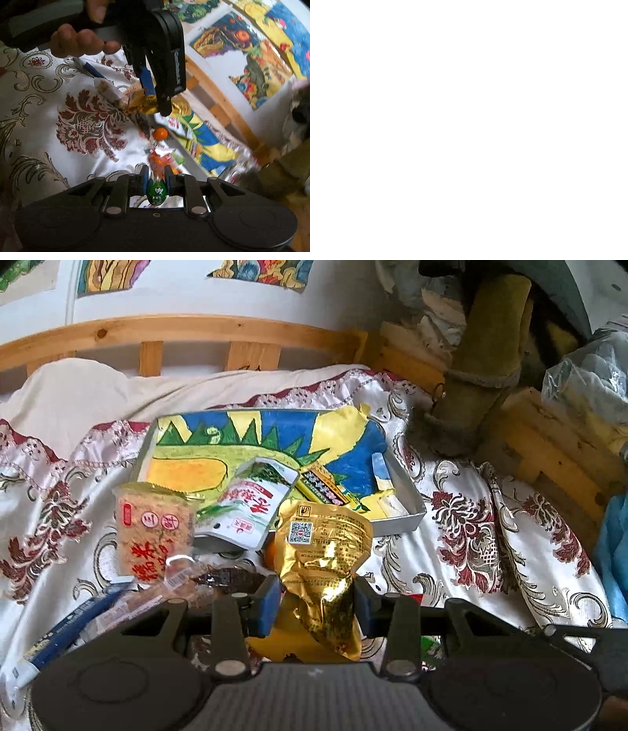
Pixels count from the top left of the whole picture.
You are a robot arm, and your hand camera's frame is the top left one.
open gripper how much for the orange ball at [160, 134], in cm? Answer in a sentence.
To grasp the orange ball at [160, 134], the gripper must open about 3.5 cm.
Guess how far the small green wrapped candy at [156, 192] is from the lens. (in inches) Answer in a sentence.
From the viewpoint of this photo, the small green wrapped candy at [156, 192] is 4.1 in away.
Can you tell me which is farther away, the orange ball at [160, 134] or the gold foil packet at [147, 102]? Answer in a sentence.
In this photo, of the orange ball at [160, 134] and the gold foil packet at [147, 102], the more distant one is the orange ball.
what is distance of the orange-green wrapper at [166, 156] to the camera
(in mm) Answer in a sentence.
In this image, the depth of the orange-green wrapper at [166, 156] is roughly 293 mm.
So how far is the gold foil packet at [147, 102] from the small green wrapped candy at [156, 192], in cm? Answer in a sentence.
The estimated distance from the small green wrapped candy at [156, 192] to the gold foil packet at [147, 102] is 12.9 cm.
